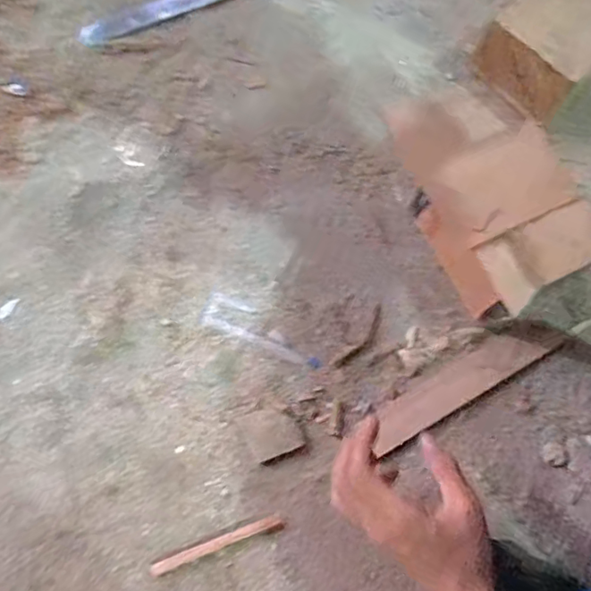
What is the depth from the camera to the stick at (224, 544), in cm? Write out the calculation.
Edges: (149, 571), (282, 518)
Actual size parallel to the image plane ≈ 12.8 cm
Size in the image = √((282 − 149)² + (571 − 518)²) = 143 px
Focal length ≈ 560 px
Depth = focal length × actual size / size in the image = 560 × 12.8 / 143 = 50.1 cm
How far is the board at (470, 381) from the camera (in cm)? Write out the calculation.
Edges: (374, 452), (565, 333)
Actual size parallel to the image plane ≈ 22.4 cm
Size in the image = √((565 − 374)² + (452 − 333)²) = 225 px
Depth = focal length × actual size / size in the image = 560 × 22.4 / 225 = 55.8 cm
